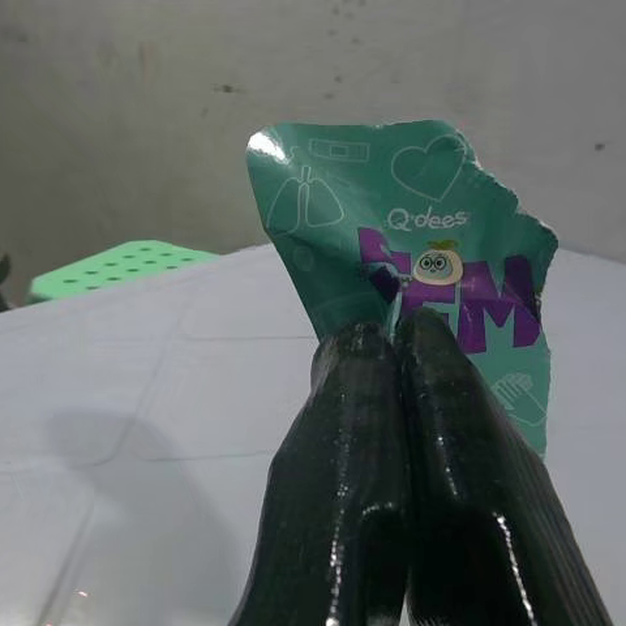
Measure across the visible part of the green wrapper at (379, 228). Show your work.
Actual size ≈ 7.8 cm
Opposite edges: (246, 158), (541, 313)
Size in pixels = √((541 - 246)² + (313 - 158)²) = 333 px
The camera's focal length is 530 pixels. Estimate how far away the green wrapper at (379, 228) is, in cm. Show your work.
Distance = focal length · actual size / size in pixels = 530 · 7.8 / 333 = 12.4 cm
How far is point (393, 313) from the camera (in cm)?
11.4
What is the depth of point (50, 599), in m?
0.165
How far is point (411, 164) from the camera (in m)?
0.128
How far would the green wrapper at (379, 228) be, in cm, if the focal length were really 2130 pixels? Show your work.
Distance = focal length · actual size / size in pixels = 2130 · 7.8 / 333 = 49.9 cm
